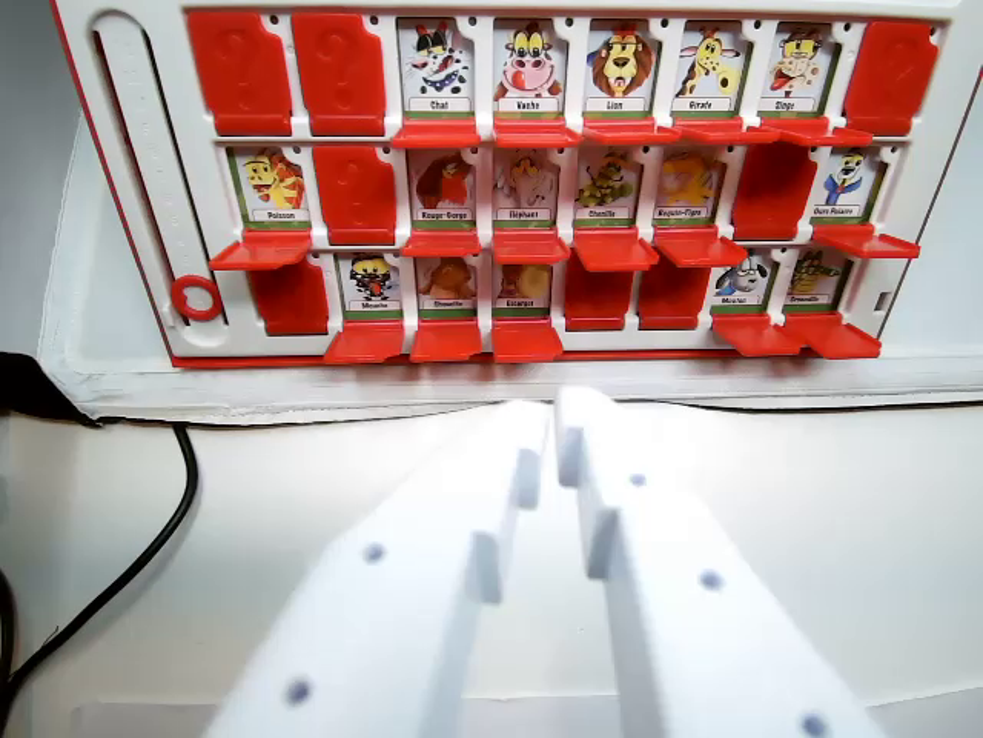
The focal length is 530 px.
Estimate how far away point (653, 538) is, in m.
0.065
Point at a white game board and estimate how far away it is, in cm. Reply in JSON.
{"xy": [139, 185], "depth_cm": 19.6}
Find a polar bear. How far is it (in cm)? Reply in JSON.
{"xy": [847, 185], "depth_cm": 21.5}
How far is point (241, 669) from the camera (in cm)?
21.9
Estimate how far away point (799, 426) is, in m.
0.257
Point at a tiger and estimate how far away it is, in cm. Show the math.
Position in the image: (688, 188)
Endpoints: (661, 178), (713, 178)
Span in pixels = 713 - 661 = 52 px
Real span ≈ 2.1 cm
Distance from the camera = focal length × real span / span in pixels = 530 × 2.1 / 52 = 21.4 cm
